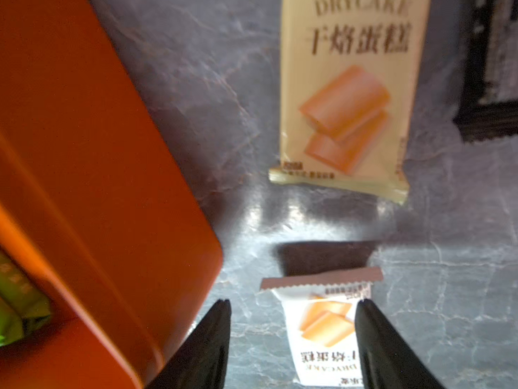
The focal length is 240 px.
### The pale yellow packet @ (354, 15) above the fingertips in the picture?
yep

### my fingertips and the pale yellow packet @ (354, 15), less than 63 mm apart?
nope

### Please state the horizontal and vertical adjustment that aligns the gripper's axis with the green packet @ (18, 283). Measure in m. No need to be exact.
left by 0.17, down by 0.03

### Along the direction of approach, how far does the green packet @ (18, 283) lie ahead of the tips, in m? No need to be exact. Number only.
0.04

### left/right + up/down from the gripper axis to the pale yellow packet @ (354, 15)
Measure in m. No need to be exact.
right by 0.02, up by 0.10

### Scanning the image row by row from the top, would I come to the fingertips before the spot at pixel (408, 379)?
yep

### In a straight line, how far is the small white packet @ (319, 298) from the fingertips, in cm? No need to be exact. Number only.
2

